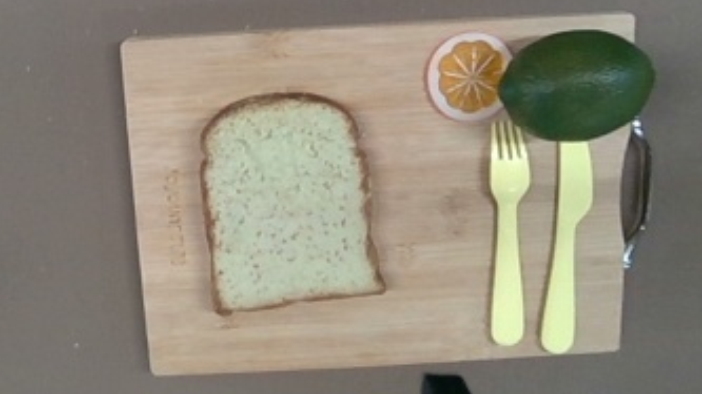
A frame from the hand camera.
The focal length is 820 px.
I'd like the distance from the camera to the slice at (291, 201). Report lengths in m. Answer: 0.543 m
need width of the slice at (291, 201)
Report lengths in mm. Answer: 108 mm
